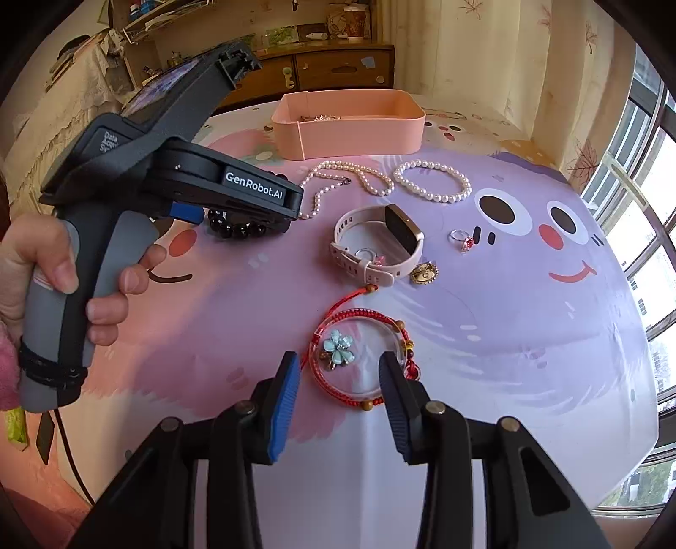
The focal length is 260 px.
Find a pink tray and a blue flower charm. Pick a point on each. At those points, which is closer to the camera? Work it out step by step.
Pink tray: at (379, 120), depth ≈ 22.0 cm
Blue flower charm: at (339, 343), depth ≈ 15.0 cm
Compare the depths: 15.0 < 22.0
Answer: blue flower charm
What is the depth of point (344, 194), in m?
0.225
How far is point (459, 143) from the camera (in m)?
0.275
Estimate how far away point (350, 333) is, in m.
0.160
